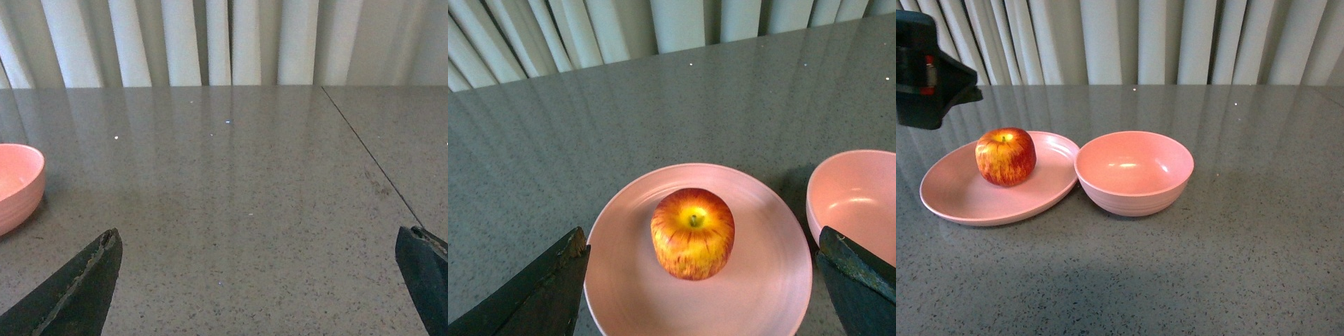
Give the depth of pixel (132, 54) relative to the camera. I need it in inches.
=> Maybe 27.2 in.
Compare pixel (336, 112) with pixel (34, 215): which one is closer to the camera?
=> Should be pixel (34, 215).
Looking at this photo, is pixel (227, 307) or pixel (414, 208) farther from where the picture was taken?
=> Pixel (414, 208) is more distant.
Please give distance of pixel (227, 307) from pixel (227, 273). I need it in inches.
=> Best guess: 1.3 in.
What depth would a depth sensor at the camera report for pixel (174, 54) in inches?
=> It's about 27.3 in away.
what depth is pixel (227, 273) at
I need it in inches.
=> 11.4 in from the camera.
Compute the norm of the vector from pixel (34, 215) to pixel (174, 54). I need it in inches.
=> I get 17.7 in.
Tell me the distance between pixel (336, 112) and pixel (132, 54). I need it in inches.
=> Best guess: 16.5 in.
